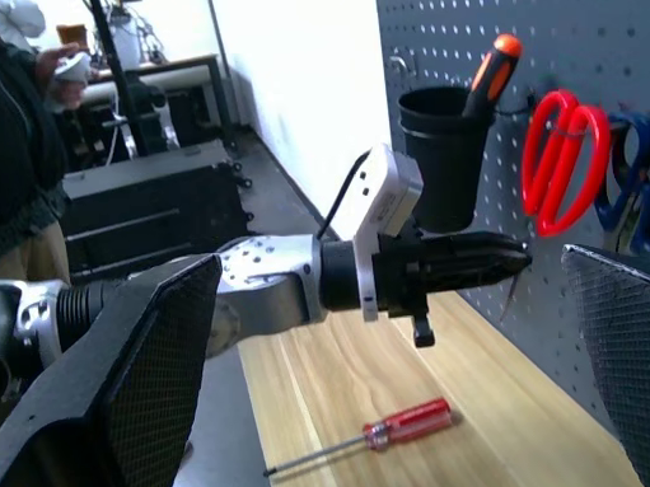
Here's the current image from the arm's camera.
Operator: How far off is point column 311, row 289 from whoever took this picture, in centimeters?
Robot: 33.8
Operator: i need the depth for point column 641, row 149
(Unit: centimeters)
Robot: 27.1
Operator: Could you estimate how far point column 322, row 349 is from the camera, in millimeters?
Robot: 595
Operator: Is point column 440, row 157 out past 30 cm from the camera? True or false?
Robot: True
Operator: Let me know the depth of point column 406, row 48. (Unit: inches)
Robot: 24.0
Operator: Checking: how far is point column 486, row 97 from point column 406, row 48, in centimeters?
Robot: 27.8
